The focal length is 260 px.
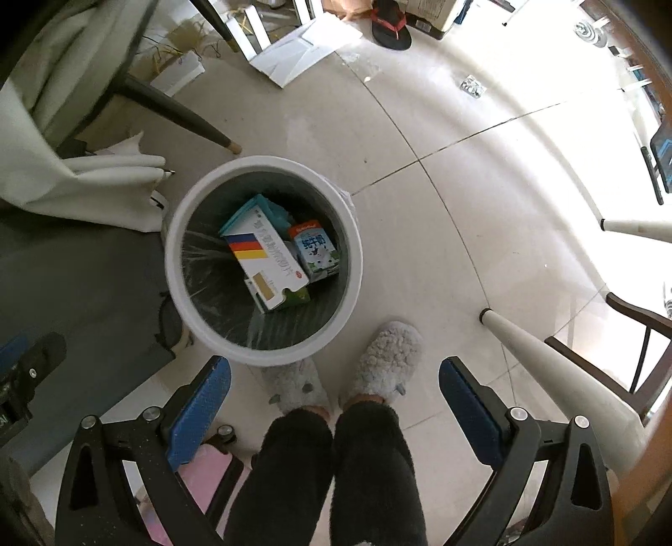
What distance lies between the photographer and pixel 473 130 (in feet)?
1.482

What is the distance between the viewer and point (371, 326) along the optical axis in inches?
21.97

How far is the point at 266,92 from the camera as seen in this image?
0.468m

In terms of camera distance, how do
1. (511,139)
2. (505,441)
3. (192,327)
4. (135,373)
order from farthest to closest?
1. (511,139)
2. (135,373)
3. (192,327)
4. (505,441)

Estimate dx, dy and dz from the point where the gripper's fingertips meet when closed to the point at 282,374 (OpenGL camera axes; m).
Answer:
(-0.116, -0.167, -0.418)

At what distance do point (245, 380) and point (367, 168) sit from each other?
22.60 inches

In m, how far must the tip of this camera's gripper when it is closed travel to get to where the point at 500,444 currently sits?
0.090

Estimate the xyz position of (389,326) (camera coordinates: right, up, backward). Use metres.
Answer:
(0.122, -0.093, -0.550)

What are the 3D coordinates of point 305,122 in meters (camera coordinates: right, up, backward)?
(-0.062, 0.350, -0.482)

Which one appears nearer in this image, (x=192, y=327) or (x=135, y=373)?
(x=192, y=327)

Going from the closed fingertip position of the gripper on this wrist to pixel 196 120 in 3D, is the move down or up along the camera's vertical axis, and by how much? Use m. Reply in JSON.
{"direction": "up", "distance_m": 0.296}

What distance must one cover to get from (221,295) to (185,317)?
3.04 inches

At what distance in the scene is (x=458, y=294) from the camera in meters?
0.531

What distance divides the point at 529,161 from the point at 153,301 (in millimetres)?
957

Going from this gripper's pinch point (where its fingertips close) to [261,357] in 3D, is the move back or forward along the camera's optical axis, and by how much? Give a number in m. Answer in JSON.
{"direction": "forward", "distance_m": 0.163}

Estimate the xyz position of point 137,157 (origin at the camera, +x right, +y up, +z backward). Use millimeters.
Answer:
(-368, 236, -334)

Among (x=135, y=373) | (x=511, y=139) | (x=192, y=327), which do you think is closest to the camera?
(x=192, y=327)

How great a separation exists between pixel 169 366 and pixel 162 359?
0.139m

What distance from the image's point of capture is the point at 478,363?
560mm

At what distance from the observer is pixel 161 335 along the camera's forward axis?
48.5cm

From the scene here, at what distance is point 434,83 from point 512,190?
314 millimetres

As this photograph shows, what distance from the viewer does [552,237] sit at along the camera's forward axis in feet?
1.568

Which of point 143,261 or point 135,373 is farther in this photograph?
point 143,261

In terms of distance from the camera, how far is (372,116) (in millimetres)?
469

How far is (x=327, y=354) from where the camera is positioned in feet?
1.889

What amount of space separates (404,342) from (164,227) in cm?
63.3

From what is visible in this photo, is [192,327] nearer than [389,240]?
Yes
